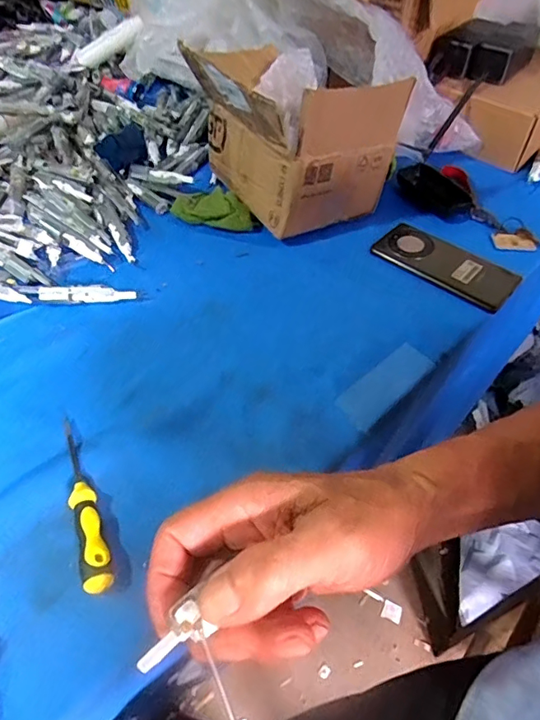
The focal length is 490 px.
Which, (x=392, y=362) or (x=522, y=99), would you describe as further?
(x=522, y=99)

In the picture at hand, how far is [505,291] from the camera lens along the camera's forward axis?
53.5 cm

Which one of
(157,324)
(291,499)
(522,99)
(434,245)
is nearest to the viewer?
(291,499)

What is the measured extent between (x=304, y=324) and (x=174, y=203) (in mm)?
256

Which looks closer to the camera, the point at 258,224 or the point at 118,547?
the point at 118,547

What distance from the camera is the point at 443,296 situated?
21.31 inches

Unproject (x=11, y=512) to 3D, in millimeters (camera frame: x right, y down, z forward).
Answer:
(-206, 122, 388)

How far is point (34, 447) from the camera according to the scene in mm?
423

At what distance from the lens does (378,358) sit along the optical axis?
48.4cm

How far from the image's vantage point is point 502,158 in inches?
30.26

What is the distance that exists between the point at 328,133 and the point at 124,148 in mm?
332

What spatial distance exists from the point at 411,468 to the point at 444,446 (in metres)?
0.032

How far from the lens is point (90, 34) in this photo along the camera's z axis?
970 mm

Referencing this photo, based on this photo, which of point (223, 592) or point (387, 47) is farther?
point (387, 47)

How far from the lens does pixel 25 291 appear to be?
539 mm

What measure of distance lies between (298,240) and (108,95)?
19.58 inches

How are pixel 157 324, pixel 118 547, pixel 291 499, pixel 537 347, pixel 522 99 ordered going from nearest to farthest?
pixel 291 499
pixel 118 547
pixel 157 324
pixel 522 99
pixel 537 347

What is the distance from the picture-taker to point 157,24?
2.517ft

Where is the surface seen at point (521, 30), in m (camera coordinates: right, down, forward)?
(0.368, -0.483, 0.713)

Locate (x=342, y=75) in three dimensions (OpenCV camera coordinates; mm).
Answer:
(116, -454, 777)

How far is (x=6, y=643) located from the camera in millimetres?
327

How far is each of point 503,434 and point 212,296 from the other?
352 mm

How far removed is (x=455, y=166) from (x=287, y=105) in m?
0.256
